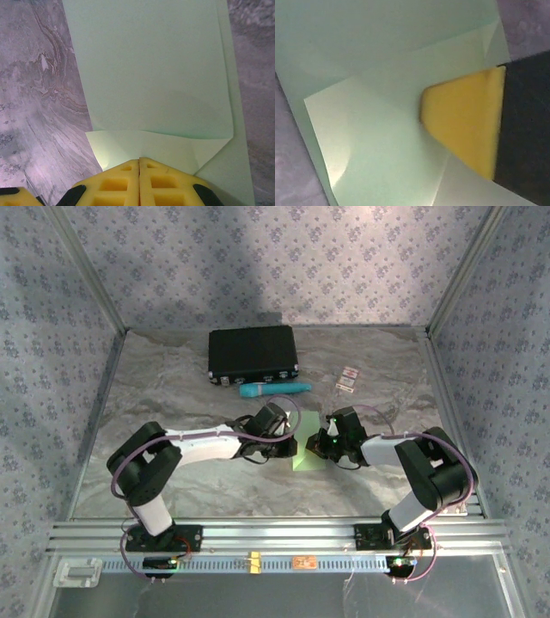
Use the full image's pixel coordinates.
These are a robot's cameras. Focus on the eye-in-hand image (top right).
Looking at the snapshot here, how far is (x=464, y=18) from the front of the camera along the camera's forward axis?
0.148m

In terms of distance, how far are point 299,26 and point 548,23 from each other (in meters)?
0.122

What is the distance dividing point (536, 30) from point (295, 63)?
0.377 ft

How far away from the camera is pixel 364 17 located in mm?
125

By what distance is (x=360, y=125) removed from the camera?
125 mm

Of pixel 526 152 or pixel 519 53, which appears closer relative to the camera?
pixel 526 152

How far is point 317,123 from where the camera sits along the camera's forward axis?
0.117m

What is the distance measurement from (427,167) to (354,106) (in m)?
0.040

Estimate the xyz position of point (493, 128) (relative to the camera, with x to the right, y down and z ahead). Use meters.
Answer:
(0.024, 0.008, 0.105)

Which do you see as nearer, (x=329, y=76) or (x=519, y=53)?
(x=329, y=76)

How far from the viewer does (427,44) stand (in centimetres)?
13.9

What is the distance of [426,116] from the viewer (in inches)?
5.17

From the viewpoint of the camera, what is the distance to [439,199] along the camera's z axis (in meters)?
0.144

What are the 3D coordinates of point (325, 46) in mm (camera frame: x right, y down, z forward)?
(-28, -18, 118)

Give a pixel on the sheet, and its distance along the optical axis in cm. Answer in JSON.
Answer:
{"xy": [374, 26], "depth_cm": 12.7}

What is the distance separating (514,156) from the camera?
104 mm

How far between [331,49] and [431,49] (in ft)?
0.133

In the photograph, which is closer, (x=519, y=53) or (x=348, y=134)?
(x=348, y=134)
